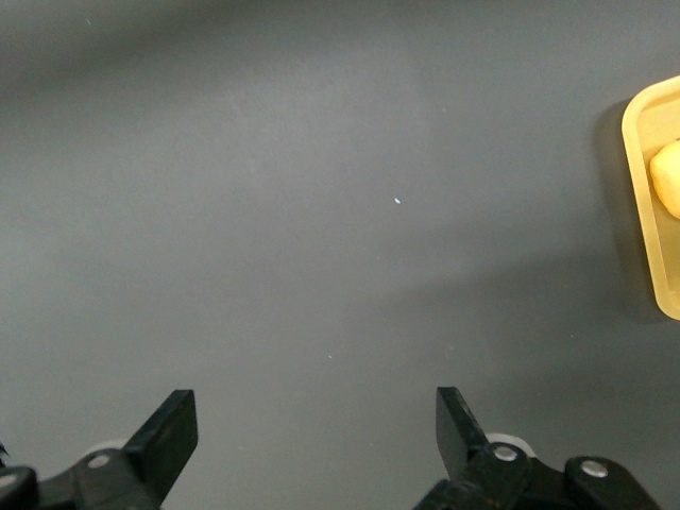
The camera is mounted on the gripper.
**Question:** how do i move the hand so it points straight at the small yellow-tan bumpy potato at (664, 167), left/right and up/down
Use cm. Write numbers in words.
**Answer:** Right thirty-four centimetres; up thirteen centimetres

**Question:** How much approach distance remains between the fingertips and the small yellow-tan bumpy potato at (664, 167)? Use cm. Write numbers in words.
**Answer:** Twenty-six centimetres

